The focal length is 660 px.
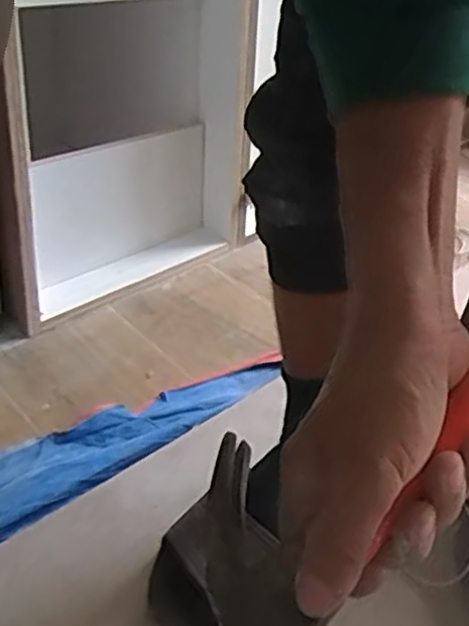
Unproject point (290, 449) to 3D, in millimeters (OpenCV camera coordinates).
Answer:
(26, 58, 315)

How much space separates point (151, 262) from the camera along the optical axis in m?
1.141

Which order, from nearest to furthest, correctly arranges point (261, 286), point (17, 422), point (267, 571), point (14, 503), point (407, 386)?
point (407, 386), point (267, 571), point (14, 503), point (17, 422), point (261, 286)

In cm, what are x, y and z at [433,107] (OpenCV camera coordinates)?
(9.2, -9.5, 28.8)

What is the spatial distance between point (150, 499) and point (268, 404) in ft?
0.612

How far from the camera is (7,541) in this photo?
0.716m

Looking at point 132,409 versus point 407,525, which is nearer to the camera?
point 407,525

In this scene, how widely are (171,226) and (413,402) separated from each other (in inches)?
36.77

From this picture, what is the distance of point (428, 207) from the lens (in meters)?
0.294

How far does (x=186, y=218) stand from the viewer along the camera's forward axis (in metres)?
1.182

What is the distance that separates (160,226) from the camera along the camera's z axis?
1154 millimetres

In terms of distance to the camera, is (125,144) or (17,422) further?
(125,144)

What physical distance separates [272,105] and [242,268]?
25.21 inches

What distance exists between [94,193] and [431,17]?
2.655 feet

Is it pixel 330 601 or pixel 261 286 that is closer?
pixel 330 601

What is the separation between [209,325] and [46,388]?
25.0 centimetres

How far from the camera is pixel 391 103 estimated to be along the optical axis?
28.9cm

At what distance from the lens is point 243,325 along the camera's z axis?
3.391 feet

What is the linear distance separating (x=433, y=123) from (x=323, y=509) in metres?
0.175

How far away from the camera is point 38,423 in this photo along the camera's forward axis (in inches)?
34.48

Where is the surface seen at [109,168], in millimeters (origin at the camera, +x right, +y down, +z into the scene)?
(-198, -231, 1028)

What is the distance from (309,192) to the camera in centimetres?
51.0

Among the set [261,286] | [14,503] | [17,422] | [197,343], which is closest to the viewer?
[14,503]
